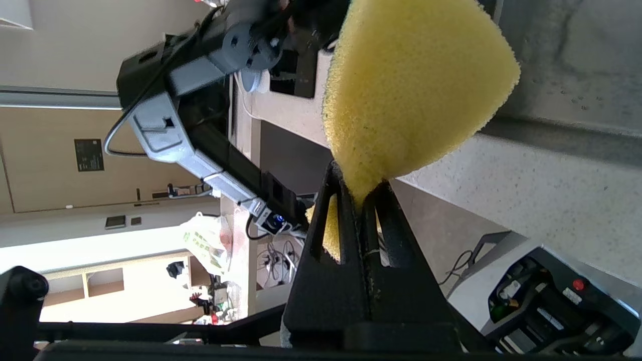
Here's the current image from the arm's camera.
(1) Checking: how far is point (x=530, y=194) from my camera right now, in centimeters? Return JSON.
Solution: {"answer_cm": 37.2}
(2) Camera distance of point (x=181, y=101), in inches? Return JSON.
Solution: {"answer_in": 16.0}
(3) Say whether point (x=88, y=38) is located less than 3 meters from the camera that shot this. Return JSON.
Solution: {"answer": true}
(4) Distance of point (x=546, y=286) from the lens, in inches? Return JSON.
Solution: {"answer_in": 38.3}
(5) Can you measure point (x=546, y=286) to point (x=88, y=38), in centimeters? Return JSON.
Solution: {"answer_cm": 202.4}
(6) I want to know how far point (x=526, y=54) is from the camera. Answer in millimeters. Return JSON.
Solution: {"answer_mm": 545}
